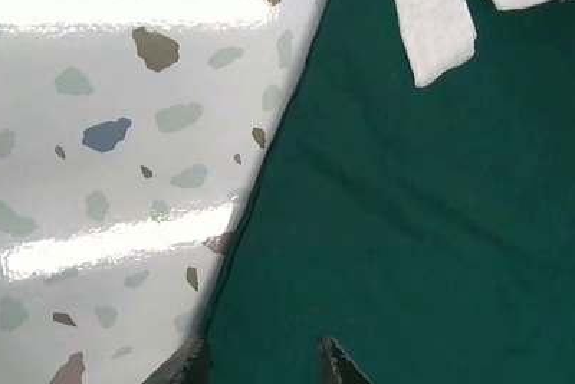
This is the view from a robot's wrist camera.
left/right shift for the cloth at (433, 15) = 8.0 cm to the right
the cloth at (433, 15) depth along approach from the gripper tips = 19.6 cm
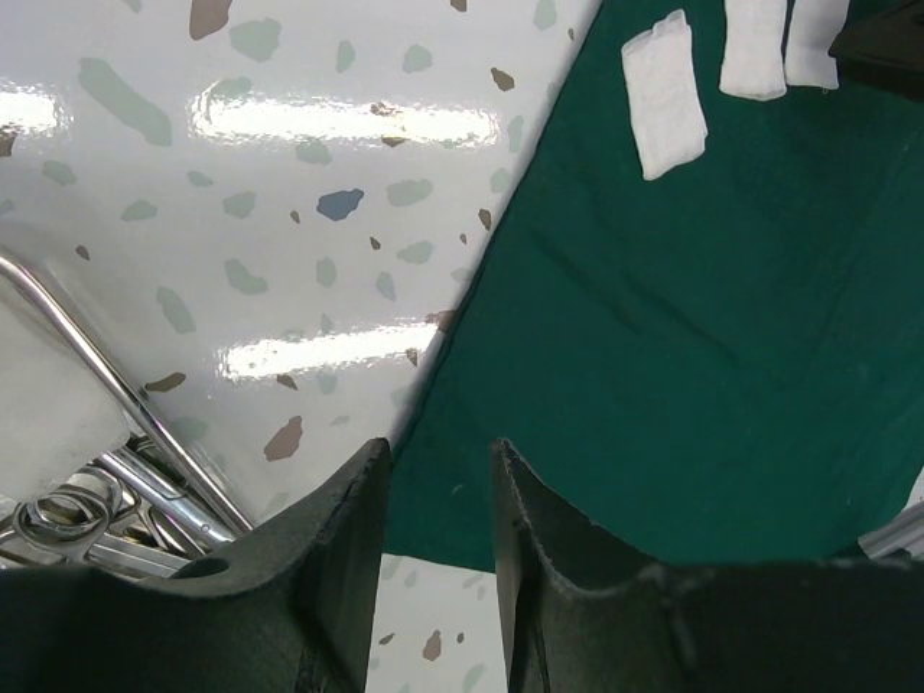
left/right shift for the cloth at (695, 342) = 14.9 cm to the right
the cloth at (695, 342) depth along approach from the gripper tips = 15.6 cm
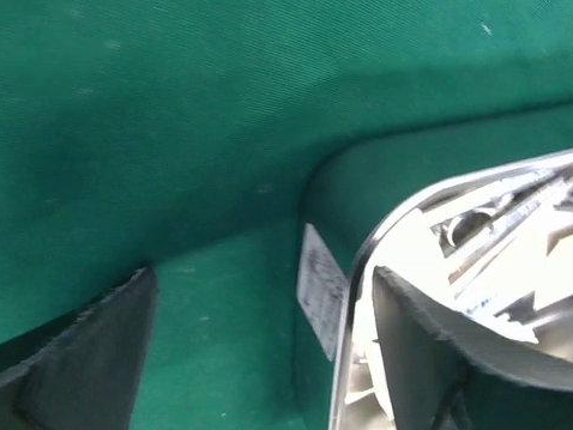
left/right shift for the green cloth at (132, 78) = 3.2 cm to the left
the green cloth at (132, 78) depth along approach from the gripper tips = 2.0 cm
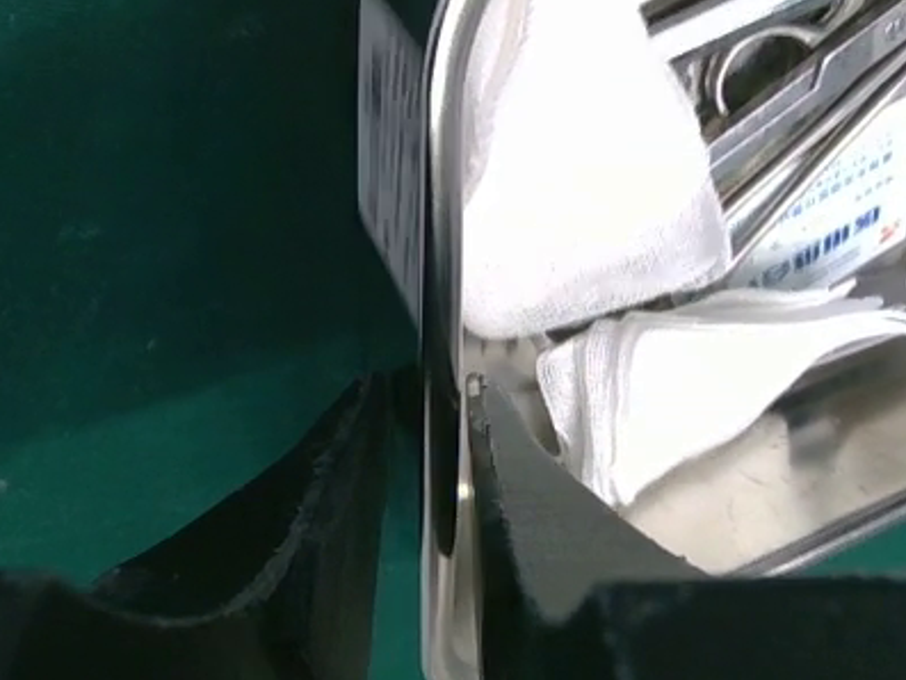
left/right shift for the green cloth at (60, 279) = 5.3 cm to the left
